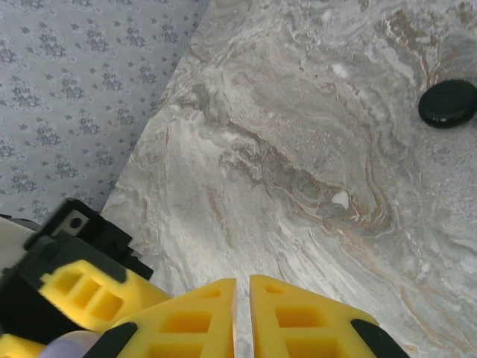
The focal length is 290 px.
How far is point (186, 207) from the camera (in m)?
0.50
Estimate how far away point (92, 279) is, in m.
0.12
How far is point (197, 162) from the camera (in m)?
0.52
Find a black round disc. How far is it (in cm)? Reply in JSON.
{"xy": [448, 104], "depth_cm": 27.3}
